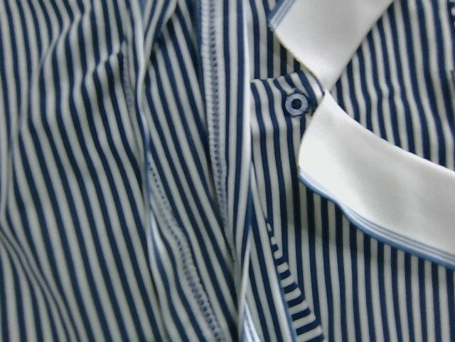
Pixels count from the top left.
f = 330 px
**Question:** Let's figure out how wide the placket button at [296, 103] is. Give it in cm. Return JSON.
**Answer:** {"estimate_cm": 1.0}

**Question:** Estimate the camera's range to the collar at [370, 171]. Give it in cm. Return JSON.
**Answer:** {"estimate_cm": 14.4}

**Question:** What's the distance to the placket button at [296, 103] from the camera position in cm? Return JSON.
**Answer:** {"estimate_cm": 14.6}

